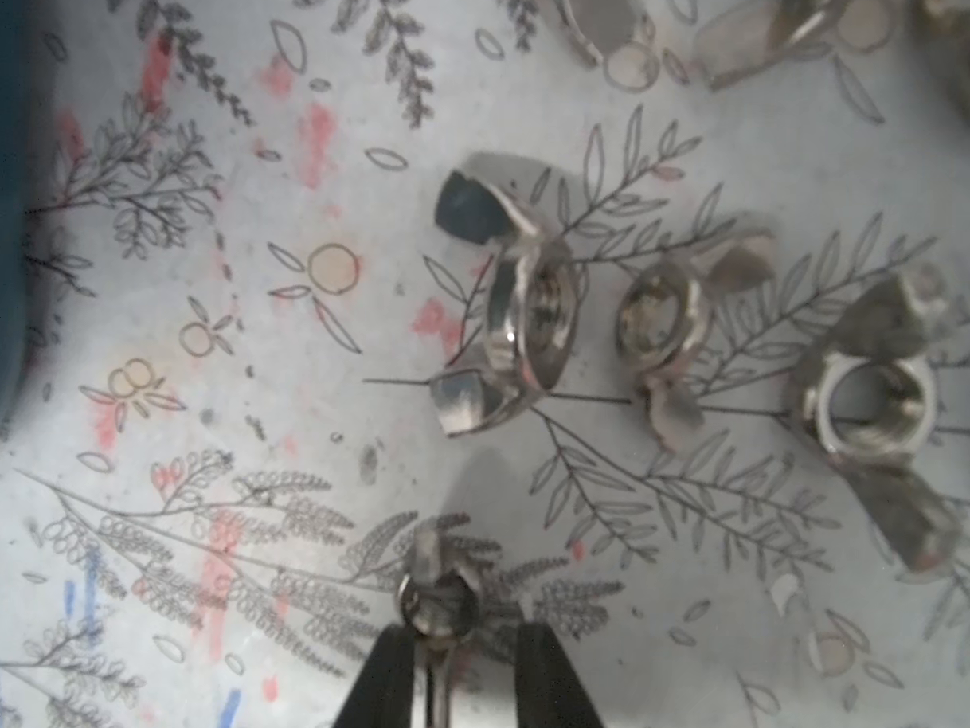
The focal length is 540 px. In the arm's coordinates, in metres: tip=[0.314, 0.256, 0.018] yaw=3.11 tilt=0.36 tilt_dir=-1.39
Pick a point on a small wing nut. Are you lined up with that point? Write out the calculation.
Small wing nut: pixel (440, 609)
Where the gripper would land: (468, 648)
Gap right in the picture ≈ -0.005 m
Gap up in the picture ≈ 0.007 m
Picture right, in the arm's axes = (cos(yaw), sin(yaw)) = (cos(3.11), sin(3.11)) = (-1.000, 0.032)
Picture up, in the arm's axes = (-sin(yaw), cos(yaw)) = (-0.032, -1.000)
Move = gap right × picture right + gap up × picture up = -0.005 × (-1.000, 0.032) + 0.007 × (-0.032, -1.000) = (0.005, -0.007) m
Target = tip + move = (0.314, 0.256) + (0.005, -0.007) = (0.319, 0.249) m
Length of the move = √(0.005² + (-0.007)²) = 0.009 m
Lined up (within 0.02 m)? 0.009 < 0.02, so yes
